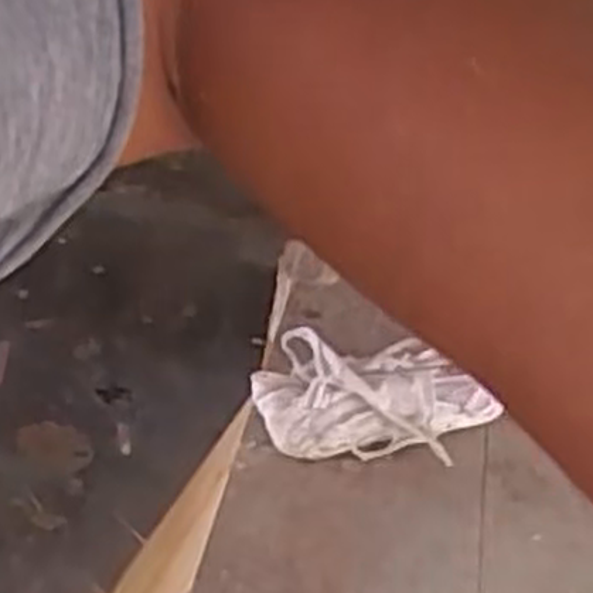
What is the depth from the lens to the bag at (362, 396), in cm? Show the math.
Edge pixels: (251, 397), (503, 407)
Actual size across the line of sight: about 21.0 cm
Apparent size = sqrt((503 - 251)^2 + (407 - 397)^2) = 252 px
Focal length: about 1080 px
Depth = focal length * actual size / apparent size = 1080 * 21.0 / 252 = 90.0 cm
